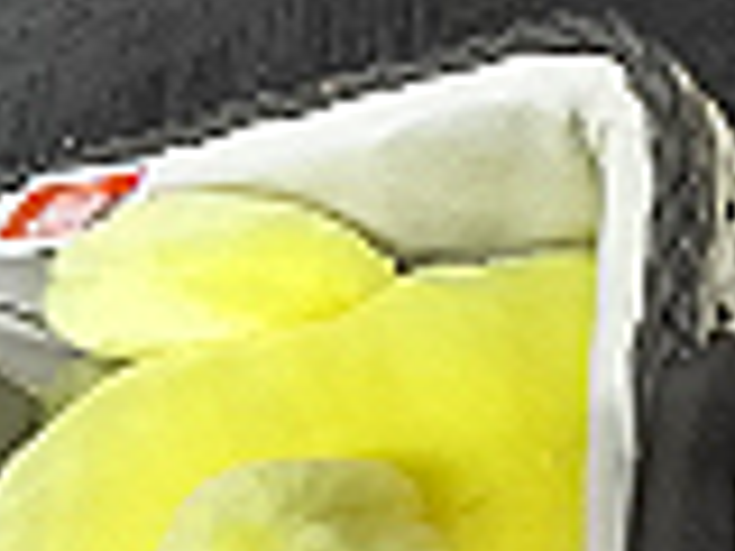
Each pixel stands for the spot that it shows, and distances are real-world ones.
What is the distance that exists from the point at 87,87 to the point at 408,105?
0.562 meters

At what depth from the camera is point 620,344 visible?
14.4 cm

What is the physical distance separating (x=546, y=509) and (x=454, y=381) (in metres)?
0.039

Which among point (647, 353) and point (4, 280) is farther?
point (4, 280)

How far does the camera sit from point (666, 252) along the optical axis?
0.148 metres

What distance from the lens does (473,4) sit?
44.9 cm

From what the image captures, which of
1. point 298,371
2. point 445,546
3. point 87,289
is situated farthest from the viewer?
point 87,289

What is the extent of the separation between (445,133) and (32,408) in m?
0.215

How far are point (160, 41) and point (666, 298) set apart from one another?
579 mm

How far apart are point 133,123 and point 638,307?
55.7 centimetres

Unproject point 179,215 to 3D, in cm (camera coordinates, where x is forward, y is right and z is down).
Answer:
(24.4, -5.3, -1.7)

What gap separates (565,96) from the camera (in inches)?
6.89

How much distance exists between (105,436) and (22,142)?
23.42 inches

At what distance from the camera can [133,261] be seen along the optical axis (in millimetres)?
242

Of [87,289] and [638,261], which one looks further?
[87,289]

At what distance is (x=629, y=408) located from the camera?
5.49 inches

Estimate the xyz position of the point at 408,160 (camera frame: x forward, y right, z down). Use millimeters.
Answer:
(217, 12, -31)

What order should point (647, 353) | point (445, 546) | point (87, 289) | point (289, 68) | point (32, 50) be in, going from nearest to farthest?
1. point (647, 353)
2. point (445, 546)
3. point (87, 289)
4. point (289, 68)
5. point (32, 50)

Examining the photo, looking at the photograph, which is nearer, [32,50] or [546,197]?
[546,197]

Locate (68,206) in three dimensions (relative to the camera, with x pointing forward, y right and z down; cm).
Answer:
(27.7, -9.4, -2.2)

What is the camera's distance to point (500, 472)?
7.36 inches

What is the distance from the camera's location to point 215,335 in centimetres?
22.9

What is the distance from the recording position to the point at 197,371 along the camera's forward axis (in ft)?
0.713
